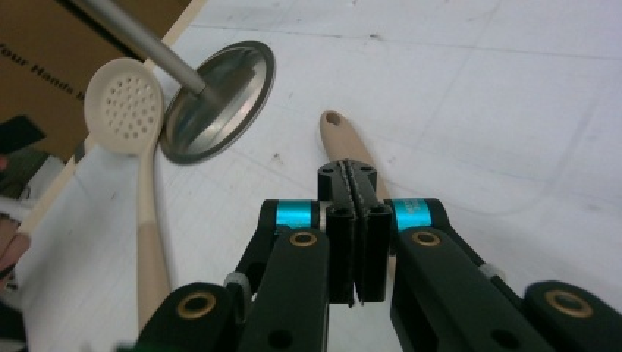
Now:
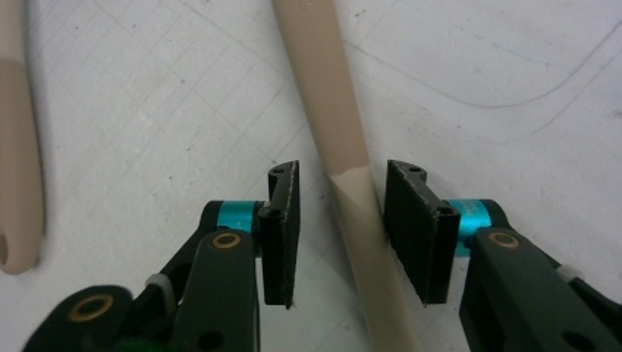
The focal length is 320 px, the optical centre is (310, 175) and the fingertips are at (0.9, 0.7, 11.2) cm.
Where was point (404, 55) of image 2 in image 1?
[428, 185]
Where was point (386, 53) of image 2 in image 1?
[416, 185]
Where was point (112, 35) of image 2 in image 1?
[215, 195]
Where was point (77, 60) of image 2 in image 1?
[191, 216]
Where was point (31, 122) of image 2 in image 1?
[164, 266]
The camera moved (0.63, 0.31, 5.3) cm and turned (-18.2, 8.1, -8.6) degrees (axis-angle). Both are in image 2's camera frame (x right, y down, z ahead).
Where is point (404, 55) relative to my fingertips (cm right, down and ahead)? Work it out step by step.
In image 1: (428, 185)
Lens distortion: small
Corrected for the turn = (428, 185) rotated by (18.2, -8.1, 8.6) degrees = (387, 97)
Shift in y = 97 - 55 = 42 px
Pixels from centre = 97 - 175 = -78 px
Depth = (focal length * move down - pixels from centre * move ahead) / shift = (320 * 0.31 - (-78) * 5.3) / 42 = (99.2 - (-413.4)) / 42 = 512.6 / 42 = 12.2 cm
Right of the camera = (x - centre x) * depth / focal length = (404 - 310) * 12.2 / 320 = 3.6 cm
Down from the camera = (y - centre y) * depth / focal length = (55 - 175) * 12.2 / 320 = -4.6 cm
Offset = (right, down, depth) - fingertips = (3.6, -4.6, 12.2) - (0.9, 0.7, 11.2) = (2.7, -5.3, 1.0) cm
Between the fingers? no
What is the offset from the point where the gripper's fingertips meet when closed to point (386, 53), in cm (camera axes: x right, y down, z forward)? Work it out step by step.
In image 1: (416, 185)
Lens distortion: small
Corrected for the turn = (416, 185) rotated by (18.2, -8.1, 8.6) degrees = (375, 95)
Shift in y = 95 - 53 = 42 px
Pixels from centre = 95 - 175 = -80 px
Depth = (focal length * move down - pixels from centre * move ahead) / shift = (320 * 0.31 - (-80) * 5.3) / 42 = (99.2 - (-424)) / 42 = 523.2 / 42 = 12.5 cm
Right of the camera = (x - centre x) * depth / focal length = (386 - 310) * 12.5 / 320 = 3.0 cm
Down from the camera = (y - centre y) * depth / focal length = (53 - 175) * 12.5 / 320 = -4.8 cm
Offset = (right, down, depth) - fingertips = (3.0, -4.8, 12.5) - (0.9, 0.7, 11.2) = (2.1, -5.5, 1.3) cm
Between the fingers? no
